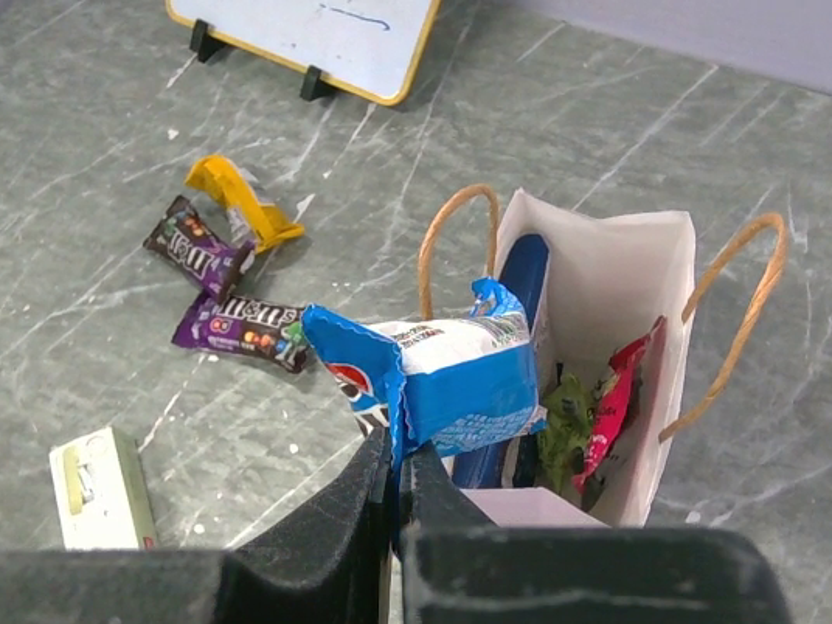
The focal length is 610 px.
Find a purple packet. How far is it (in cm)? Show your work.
Pixel: (246, 326)
Opposite edges: (238, 355), (250, 299)
Span in the image = √((250 - 238)² + (355 - 299)²) = 57 px
Real span ≈ 4.9 cm
Depth = focal length · real span / span in the image = 610 · 4.9 / 57 = 52.4 cm
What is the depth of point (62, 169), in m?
0.622
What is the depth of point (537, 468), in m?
0.386
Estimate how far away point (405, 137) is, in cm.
57.1
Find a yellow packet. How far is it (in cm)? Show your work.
Pixel: (238, 193)
Opposite edges: (229, 218), (261, 186)
Span in the image = √((261 - 229)² + (218 - 186)²) = 45 px
Real span ≈ 4.1 cm
Depth = focal length · real span / span in the image = 610 · 4.1 / 45 = 55.6 cm
